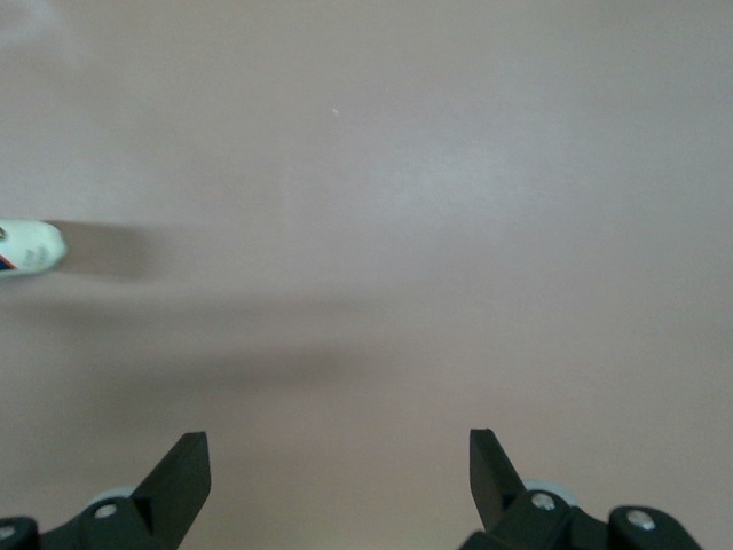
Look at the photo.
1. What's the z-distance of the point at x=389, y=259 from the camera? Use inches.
24.4 in.
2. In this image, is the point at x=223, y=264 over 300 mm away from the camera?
Yes.
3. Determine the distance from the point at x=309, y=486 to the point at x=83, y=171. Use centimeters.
55.9 cm.
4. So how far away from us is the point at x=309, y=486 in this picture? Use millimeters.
660 mm.
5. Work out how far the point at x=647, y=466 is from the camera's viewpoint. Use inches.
25.3 in.
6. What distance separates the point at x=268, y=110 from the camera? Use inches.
23.7 in.
